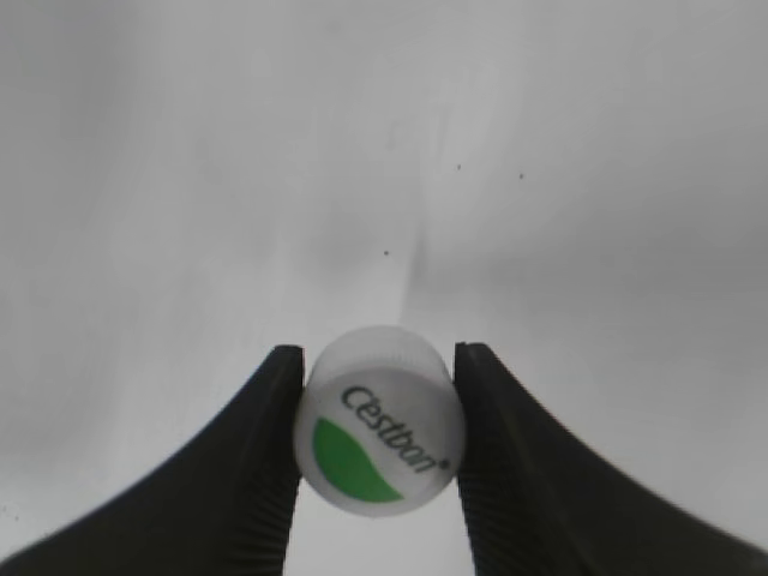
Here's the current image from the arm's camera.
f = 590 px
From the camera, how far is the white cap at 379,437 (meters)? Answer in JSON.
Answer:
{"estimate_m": 0.10}
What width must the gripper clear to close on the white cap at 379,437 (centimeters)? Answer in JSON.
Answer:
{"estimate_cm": 3}
